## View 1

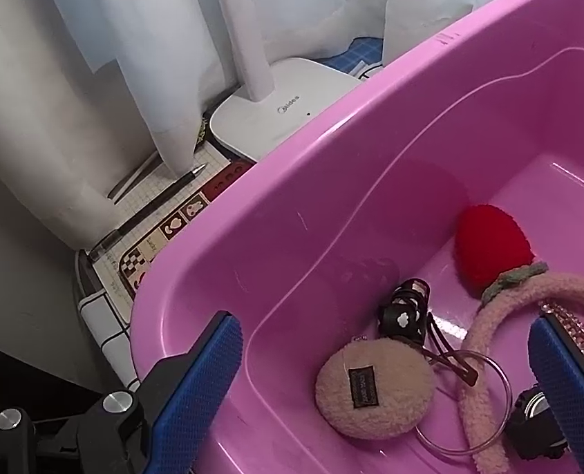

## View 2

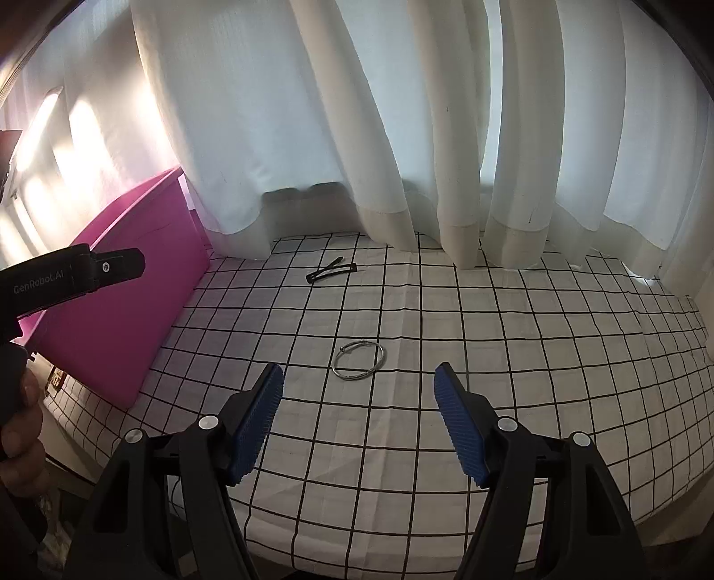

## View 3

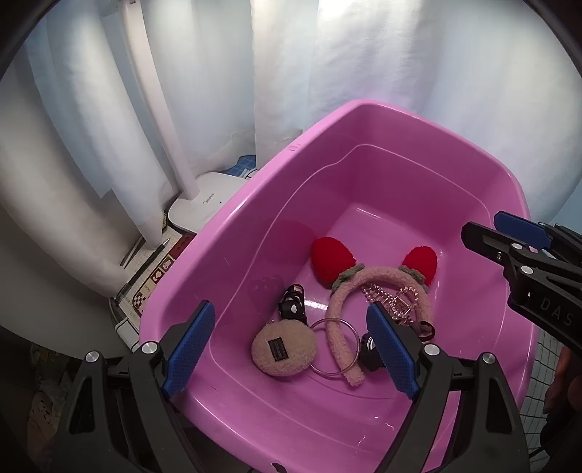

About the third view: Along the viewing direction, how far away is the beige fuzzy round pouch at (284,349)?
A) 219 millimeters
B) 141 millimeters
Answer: A
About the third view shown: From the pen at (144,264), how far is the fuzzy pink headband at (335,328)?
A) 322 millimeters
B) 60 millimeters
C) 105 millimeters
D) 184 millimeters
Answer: A
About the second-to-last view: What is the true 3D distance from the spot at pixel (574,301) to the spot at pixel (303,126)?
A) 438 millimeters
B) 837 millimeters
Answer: A
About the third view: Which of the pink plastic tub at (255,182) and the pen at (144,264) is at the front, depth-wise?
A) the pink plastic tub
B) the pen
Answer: A
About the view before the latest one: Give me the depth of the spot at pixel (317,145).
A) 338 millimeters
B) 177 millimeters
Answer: A
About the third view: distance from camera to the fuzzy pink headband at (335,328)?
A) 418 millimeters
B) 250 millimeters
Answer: B
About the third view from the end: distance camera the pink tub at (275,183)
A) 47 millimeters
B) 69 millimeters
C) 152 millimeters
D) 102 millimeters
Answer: C
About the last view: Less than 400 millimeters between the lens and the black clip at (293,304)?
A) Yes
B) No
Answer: A
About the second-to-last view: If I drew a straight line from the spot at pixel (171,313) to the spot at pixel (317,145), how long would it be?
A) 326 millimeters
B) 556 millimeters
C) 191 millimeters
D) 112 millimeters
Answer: A
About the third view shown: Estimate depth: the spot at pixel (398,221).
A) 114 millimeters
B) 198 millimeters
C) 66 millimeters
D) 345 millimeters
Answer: D
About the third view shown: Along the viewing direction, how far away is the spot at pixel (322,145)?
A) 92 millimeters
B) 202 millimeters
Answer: B
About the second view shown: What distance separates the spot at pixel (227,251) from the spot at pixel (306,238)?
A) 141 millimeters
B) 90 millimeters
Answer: A
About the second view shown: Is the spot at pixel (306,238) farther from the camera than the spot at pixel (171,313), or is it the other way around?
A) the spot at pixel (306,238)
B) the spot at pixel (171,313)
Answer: A
